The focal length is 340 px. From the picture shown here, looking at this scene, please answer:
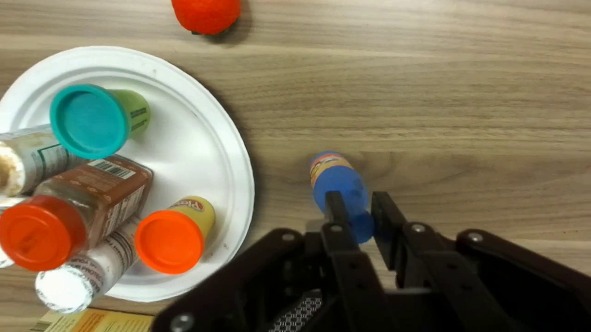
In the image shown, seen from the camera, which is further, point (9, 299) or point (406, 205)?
point (9, 299)

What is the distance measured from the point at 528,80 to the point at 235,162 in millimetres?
237

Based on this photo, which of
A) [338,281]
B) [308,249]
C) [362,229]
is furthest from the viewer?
[362,229]

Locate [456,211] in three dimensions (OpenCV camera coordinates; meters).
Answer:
(0.139, 0.038, 0.295)

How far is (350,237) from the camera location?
122 mm

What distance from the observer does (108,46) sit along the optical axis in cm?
25.0

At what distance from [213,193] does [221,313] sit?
219 mm

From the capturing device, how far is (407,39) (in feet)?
0.847

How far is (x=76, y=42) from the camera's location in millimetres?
267

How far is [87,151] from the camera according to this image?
23.6 cm

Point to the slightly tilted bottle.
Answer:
(344, 184)

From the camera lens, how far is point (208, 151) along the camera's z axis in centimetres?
28.7

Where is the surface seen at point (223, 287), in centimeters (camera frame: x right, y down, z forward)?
(-2.1, 3.3, 9.5)

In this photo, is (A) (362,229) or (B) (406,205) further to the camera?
(B) (406,205)

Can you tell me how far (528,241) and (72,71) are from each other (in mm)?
403

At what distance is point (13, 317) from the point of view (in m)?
0.345

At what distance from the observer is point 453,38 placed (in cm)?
25.7

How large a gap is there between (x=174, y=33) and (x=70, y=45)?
85 mm
